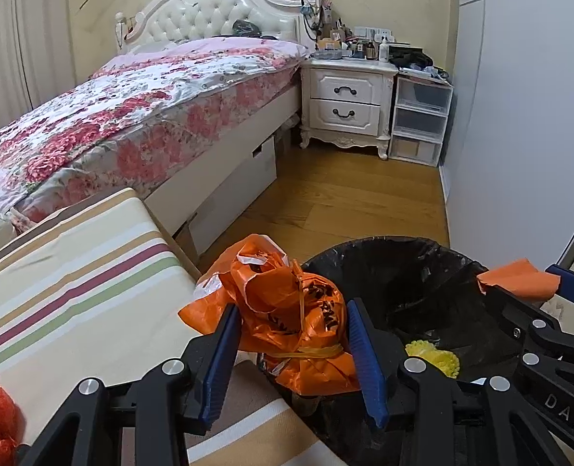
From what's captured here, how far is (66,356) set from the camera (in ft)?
0.485

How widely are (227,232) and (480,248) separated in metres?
0.949

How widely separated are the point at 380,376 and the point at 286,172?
1.541 m

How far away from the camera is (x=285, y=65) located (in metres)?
1.244

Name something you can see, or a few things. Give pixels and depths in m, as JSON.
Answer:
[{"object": "striped cushioned bench", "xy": [72, 279], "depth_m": 0.200}, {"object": "crumpled orange plastic bag", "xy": [289, 323], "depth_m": 0.109}, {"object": "white nightstand", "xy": [347, 102], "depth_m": 1.502}, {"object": "black-lined trash bin", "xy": [385, 247], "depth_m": 0.328}, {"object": "floral bed", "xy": [135, 116], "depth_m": 0.623}]

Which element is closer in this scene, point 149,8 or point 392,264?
point 392,264

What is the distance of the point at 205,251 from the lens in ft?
3.720

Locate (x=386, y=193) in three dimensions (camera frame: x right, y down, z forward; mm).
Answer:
(489, -196, 1396)

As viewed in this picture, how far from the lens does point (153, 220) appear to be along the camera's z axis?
0.271 metres

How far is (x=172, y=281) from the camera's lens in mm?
198

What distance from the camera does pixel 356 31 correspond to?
5.096ft

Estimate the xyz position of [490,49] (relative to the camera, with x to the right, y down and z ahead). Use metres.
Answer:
(0.699, -0.643, 0.688)

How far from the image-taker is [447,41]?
137.9 cm

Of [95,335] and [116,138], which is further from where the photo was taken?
[116,138]

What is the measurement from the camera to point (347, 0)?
144.8cm

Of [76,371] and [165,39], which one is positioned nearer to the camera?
[76,371]

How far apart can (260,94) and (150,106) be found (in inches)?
23.03

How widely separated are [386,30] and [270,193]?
1332 millimetres
